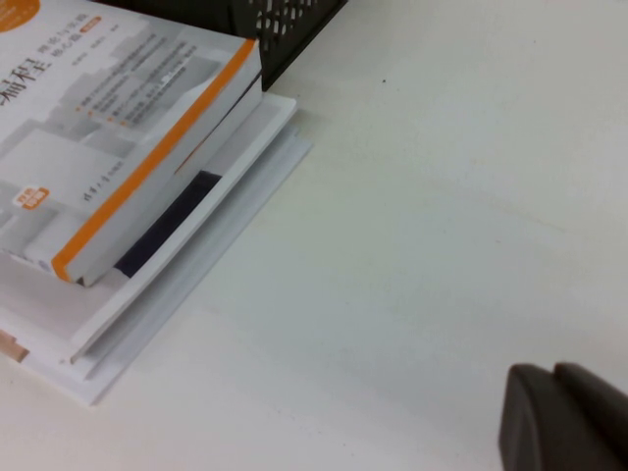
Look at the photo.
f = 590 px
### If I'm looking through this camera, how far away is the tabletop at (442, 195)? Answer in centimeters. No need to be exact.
~36 cm.

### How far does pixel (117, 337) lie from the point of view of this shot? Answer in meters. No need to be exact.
~0.30 m.

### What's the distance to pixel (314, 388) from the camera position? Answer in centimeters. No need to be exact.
~28 cm.

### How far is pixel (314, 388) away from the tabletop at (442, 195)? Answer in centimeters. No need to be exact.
~15 cm.

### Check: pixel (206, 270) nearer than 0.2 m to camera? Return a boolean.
False

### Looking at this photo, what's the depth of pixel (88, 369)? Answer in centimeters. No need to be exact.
~28 cm.

